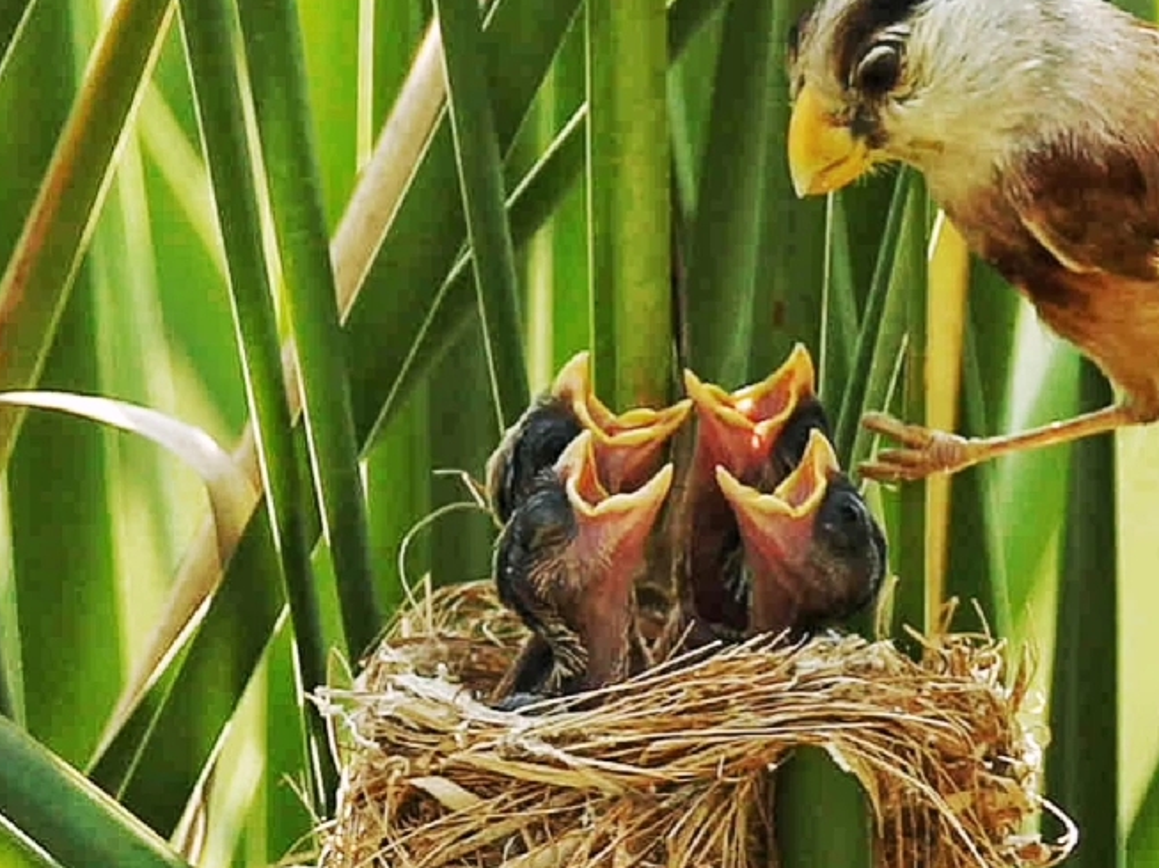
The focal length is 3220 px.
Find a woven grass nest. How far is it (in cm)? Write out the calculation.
Pixel: (682, 749)
Opposite edges: (336, 749), (1037, 755)
Apparent span = sqrt((1037 - 336)^2 + (755 - 749)^2) = 701 px
True span ≈ 9.5 cm
Distance = focal length * true span / apparent span = 3220 * 9.5 / 701 = 43.6 cm
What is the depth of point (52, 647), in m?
0.62
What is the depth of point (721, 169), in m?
0.48
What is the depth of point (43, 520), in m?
0.62
